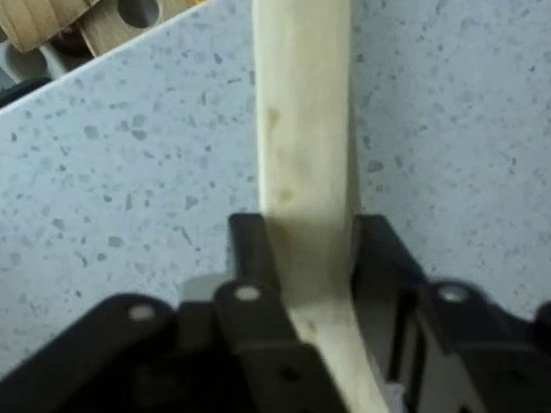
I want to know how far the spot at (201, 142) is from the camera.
Roughly 22.2cm.

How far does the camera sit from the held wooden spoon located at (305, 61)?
Maybe 15.6cm.

